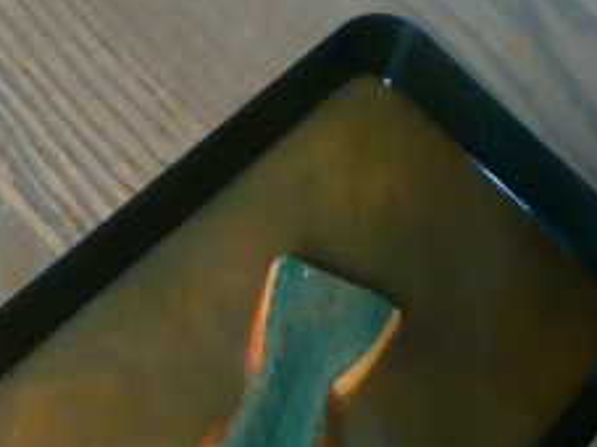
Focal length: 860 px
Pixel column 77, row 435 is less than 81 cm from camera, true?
Yep.
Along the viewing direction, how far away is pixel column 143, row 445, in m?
Its depth is about 0.330 m.
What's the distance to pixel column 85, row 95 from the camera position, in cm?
About 38.2 cm.
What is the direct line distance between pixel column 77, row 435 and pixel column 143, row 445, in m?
Somewhere around 0.024 m.
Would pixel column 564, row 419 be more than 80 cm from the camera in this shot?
Nope.
